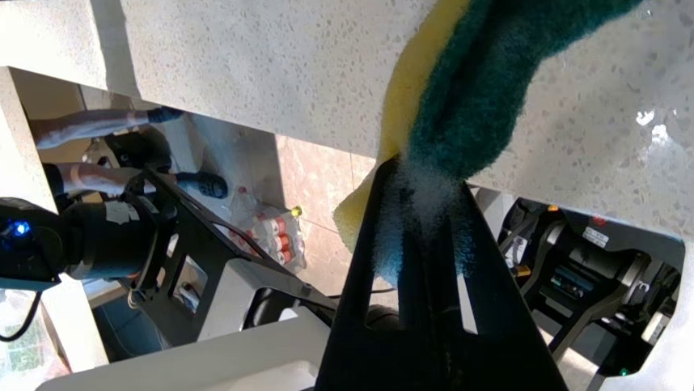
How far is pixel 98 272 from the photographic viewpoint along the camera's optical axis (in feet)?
1.898

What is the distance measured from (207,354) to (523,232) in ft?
2.599

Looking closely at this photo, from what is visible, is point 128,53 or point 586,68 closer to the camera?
point 586,68

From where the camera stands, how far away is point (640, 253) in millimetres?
898

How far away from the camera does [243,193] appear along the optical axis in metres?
2.257

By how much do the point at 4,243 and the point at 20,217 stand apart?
2.8 centimetres

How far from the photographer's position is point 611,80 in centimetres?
20.3

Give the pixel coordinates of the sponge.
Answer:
(488, 56)

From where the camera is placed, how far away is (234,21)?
376mm

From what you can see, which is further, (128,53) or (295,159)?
(295,159)

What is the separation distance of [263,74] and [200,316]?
0.998ft

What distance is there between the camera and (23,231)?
0.506 meters

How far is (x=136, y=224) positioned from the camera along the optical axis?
0.600 m

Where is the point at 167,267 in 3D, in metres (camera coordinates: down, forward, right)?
(0.084, 0.609, -0.206)

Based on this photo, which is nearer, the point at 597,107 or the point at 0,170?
the point at 597,107

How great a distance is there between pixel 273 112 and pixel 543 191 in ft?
0.684

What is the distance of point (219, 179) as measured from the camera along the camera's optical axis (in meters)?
2.377

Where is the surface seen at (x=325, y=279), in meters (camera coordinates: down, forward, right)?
(0.325, 2.009, -0.081)
